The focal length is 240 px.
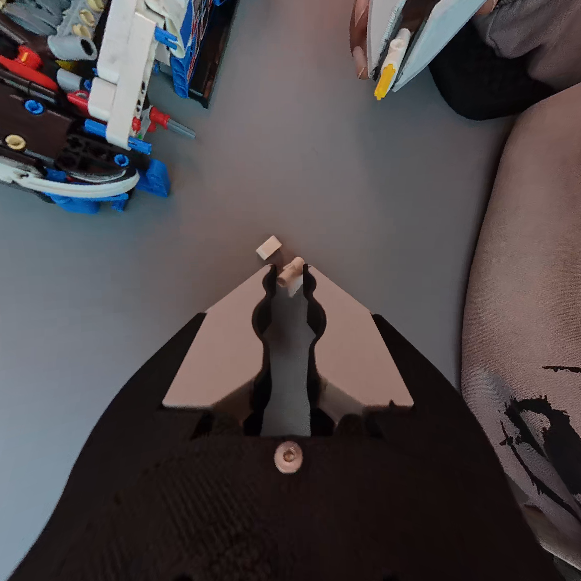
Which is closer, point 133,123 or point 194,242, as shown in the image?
point 133,123

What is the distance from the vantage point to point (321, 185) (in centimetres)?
17.5

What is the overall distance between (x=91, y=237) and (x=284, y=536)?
0.485ft

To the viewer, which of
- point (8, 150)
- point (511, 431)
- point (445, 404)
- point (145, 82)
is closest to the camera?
point (445, 404)

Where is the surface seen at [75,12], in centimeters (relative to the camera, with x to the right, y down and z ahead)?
(-8.8, -11.4, 10.0)

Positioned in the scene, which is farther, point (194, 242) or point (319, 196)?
point (319, 196)

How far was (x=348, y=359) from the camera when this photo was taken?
0.252ft

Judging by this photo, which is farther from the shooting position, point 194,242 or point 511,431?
point 511,431

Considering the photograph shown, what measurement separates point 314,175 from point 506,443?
23.2cm

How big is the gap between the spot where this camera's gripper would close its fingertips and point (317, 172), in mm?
77

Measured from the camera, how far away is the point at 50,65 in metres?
0.105

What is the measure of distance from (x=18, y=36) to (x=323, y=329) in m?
0.170

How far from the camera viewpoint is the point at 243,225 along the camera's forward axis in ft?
0.501

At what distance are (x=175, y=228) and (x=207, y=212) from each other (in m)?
0.021

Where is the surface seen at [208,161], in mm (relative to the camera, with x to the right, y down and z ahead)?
(-50, -79, 149)

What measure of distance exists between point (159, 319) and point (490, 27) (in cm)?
35.0

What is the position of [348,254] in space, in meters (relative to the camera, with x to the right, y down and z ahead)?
(0.042, -0.026, 0.177)

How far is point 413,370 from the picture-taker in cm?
7.3

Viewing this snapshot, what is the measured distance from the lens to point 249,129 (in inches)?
6.32

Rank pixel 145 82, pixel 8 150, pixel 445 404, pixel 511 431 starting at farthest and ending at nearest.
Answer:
pixel 511 431 > pixel 145 82 > pixel 8 150 > pixel 445 404

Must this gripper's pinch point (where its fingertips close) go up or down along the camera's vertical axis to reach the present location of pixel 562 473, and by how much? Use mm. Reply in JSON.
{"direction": "down", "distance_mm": 124}

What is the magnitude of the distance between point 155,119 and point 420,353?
0.533 feet

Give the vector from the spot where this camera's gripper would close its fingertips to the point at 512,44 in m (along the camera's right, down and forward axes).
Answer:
(0.195, -0.201, 0.061)

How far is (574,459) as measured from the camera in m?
0.141

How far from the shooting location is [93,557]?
0.038m

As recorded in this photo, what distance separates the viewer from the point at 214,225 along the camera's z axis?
0.481 ft

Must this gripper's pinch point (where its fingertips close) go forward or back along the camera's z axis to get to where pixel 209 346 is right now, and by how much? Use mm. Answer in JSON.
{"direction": "back", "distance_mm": 72}
